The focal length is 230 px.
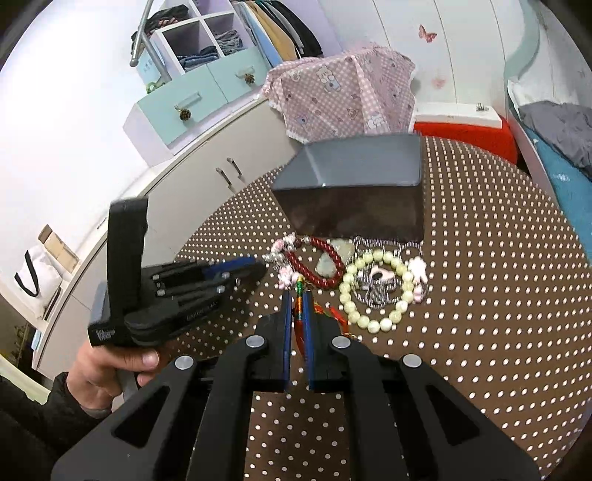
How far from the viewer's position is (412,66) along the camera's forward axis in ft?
3.05

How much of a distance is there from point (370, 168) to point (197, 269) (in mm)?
195

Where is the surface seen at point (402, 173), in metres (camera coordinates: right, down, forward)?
(0.084, -0.053, 0.159)

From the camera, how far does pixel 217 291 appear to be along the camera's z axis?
0.552 ft

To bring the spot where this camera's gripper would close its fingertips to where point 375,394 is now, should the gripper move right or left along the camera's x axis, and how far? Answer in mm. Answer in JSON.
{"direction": "right", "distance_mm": 20}

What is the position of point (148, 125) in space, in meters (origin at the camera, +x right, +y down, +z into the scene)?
(-0.575, -0.456, 0.683)

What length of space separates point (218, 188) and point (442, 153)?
0.79m

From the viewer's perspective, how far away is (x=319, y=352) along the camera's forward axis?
0.07 meters

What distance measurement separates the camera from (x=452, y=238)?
0.17 metres

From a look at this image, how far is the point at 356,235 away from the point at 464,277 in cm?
11.2

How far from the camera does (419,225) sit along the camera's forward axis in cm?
17.5

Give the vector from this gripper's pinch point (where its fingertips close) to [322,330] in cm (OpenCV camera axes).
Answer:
(0.9, -0.2, -4.6)

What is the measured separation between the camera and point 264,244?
277 mm

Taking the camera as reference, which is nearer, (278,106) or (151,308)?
(151,308)

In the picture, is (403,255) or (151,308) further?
(403,255)

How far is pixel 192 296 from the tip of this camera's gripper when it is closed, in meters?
0.08

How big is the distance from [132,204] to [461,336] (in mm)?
246

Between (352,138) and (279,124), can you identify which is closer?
(352,138)

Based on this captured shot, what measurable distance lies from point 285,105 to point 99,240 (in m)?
0.98

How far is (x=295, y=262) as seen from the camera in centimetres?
23.1

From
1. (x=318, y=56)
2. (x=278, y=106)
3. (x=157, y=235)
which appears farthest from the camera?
(x=318, y=56)

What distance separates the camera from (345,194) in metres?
0.18

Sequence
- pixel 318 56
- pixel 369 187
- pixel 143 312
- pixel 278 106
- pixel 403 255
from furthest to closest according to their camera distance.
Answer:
1. pixel 318 56
2. pixel 278 106
3. pixel 403 255
4. pixel 369 187
5. pixel 143 312

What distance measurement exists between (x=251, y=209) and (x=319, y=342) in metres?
0.29

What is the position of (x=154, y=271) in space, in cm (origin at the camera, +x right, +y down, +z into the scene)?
(-14.1, 3.0, 19.9)

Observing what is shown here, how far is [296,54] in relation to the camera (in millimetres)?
994

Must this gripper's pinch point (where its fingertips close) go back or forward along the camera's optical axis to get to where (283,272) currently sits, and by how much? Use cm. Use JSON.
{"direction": "forward", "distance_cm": 10.0}
